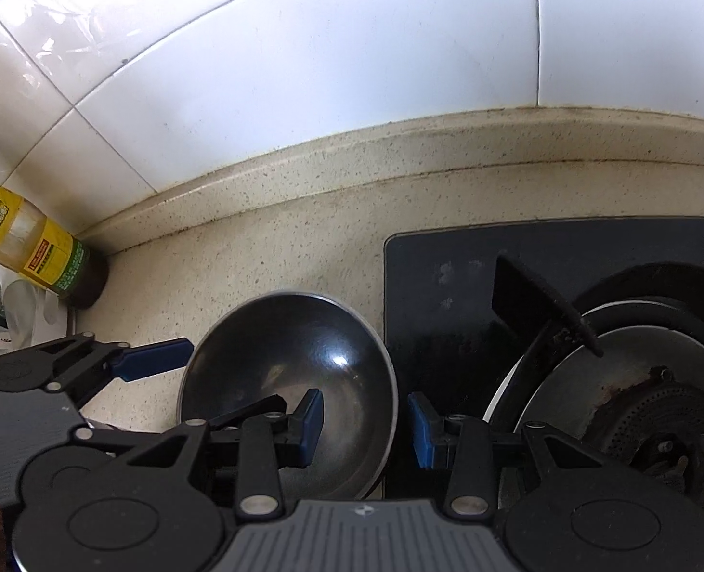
### Looking at this photo, is the black pan support seen at (544, 294) or point (426, 281) farther from where the picture was taken? Tell me briefly.
Point (426, 281), I'd say.

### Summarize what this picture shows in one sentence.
Black robotic grippers with blue-tipped fingers are seen over a kitchen counter with a dark round bowl or pan, a bottle with a yellow and green label, and a black gas stove in front of a white tiled wall.

### Point (603, 309) and point (512, 69): which is further from the camera? Tell me briefly.
Looks like point (512, 69).

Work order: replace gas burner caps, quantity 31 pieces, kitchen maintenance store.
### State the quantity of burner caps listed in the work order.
The work order lists 31 pieces.

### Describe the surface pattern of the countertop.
The countertop is beige with fine darker speckles.

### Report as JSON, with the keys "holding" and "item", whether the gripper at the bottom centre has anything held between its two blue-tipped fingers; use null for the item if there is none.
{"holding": false, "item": null}

### Tell me: point (363, 188) or point (151, 451), which is nearer the camera? Answer in a sentence.
Point (151, 451) is nearer the lens.

